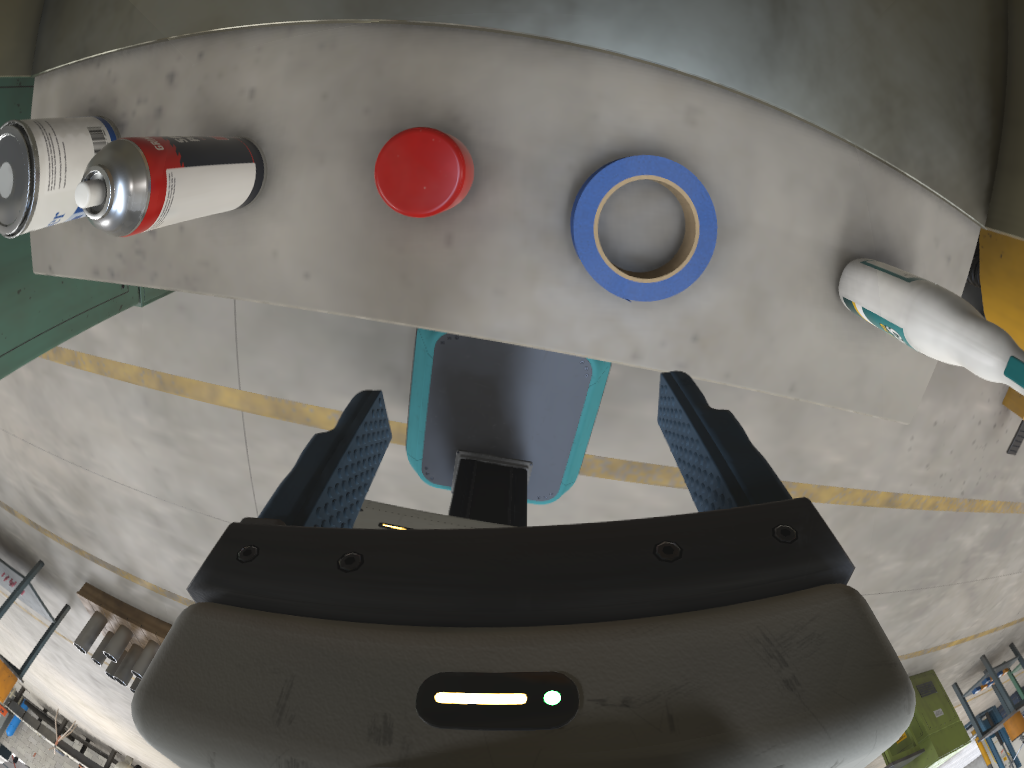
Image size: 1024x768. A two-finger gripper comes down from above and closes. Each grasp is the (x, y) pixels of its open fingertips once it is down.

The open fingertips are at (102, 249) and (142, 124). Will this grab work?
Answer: Yes

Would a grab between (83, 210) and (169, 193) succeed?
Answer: Yes

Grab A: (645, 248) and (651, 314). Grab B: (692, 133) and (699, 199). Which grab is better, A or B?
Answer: A

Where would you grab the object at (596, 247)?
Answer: [[655, 199], [677, 152]]

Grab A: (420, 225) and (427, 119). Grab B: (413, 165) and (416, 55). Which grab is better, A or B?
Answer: A

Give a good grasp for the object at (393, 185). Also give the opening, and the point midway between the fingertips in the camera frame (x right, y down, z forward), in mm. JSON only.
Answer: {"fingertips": [[427, 229], [430, 116]], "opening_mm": 85, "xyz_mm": [-61, -154, 318]}

